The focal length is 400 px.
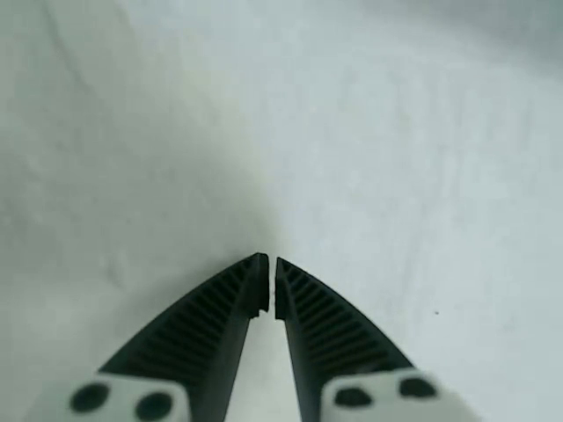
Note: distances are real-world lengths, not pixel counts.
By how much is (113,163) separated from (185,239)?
30 millimetres

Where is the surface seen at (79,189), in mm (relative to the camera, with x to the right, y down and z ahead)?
(-62, -6, 116)

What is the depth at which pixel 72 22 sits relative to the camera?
11.0 cm

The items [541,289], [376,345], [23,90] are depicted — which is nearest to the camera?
[376,345]

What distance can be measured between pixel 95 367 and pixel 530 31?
0.171 meters

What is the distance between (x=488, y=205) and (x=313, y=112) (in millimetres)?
65

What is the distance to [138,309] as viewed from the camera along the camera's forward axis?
0.123 m

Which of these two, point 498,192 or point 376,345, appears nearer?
point 376,345

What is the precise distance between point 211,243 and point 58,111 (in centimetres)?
5.7

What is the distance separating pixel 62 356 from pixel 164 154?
7.0cm

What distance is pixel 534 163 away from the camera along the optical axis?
129 mm

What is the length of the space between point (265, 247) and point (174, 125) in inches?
1.80

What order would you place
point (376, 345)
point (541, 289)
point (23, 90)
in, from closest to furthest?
point (376, 345) → point (23, 90) → point (541, 289)

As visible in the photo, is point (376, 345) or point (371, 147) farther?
point (371, 147)

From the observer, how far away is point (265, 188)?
122mm

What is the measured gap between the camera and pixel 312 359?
0.085 meters

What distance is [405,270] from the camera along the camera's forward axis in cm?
13.0

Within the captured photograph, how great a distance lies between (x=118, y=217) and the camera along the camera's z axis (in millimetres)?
119

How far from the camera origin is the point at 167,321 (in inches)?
3.72

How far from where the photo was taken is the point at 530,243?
133 mm

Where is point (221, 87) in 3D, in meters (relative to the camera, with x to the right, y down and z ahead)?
(-0.020, -0.036, 0.116)

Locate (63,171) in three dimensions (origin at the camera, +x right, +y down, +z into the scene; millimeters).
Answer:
(-66, -11, 115)
